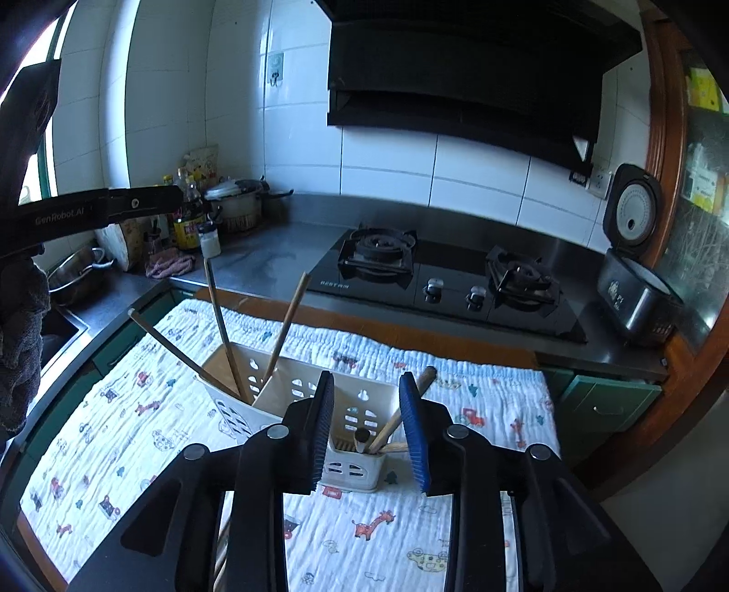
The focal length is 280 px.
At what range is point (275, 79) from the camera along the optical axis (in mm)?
753

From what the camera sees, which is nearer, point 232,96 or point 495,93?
point 495,93

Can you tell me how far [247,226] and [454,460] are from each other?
1052 mm

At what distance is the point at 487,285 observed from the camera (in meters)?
0.733

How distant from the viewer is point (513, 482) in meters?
0.063

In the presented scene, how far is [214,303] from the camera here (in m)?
0.268

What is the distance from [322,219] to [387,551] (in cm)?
102.4

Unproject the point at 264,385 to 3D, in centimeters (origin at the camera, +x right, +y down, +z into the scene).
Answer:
(-10.2, 7.8, 26.9)

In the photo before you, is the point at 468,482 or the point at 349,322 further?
the point at 349,322

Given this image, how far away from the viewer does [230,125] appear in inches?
35.11

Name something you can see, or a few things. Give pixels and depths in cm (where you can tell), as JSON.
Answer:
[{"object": "cloth", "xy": [479, 401], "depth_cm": 39.7}, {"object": "utensil holder", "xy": [290, 396]}, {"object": "chopsticks", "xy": [285, 328], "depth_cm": 24.2}]

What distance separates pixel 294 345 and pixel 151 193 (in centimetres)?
38.2

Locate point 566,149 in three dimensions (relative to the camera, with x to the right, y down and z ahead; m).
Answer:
(0.655, -0.519, 0.614)

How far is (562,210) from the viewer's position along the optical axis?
0.777 metres

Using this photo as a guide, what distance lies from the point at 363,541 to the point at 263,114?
49.20 inches

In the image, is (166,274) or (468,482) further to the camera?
(166,274)

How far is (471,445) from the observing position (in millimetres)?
73

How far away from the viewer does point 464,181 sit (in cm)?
84.4
